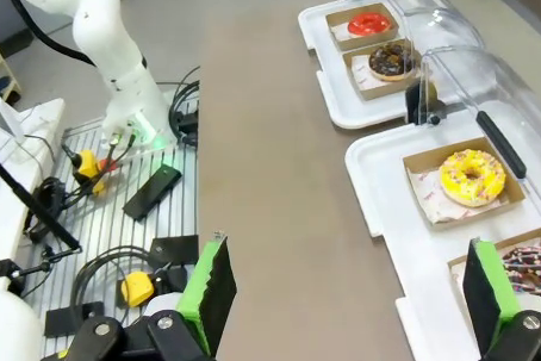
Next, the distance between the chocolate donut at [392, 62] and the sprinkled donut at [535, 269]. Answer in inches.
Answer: Around 19.0 in.
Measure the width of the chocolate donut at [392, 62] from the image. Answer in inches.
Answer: Around 3.5 in.
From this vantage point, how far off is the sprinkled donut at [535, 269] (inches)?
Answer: Around 18.2 in.
